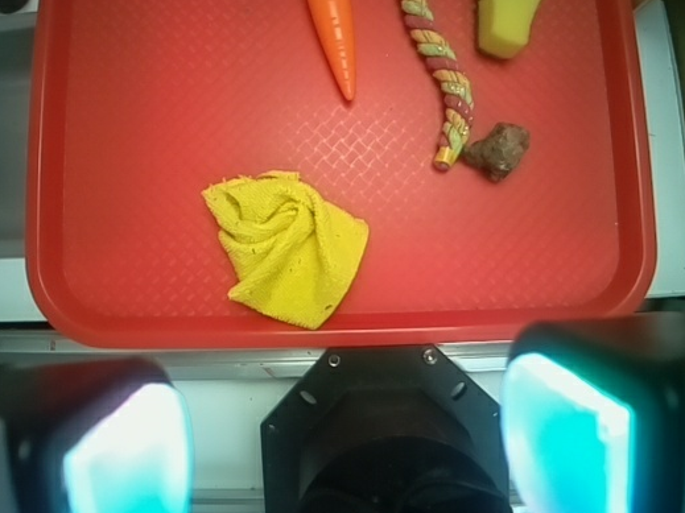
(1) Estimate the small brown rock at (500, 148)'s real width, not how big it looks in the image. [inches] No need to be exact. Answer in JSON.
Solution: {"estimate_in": 1}
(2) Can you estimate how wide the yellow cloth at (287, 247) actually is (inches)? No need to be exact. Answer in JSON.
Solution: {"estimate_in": 4}
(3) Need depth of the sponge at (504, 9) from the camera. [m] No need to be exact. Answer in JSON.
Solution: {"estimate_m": 0.27}
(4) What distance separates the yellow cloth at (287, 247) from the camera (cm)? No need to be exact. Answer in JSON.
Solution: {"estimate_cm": 26}
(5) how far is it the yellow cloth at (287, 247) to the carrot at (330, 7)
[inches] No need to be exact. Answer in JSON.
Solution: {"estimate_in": 6}
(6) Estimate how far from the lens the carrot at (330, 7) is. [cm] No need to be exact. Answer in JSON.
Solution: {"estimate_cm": 28}
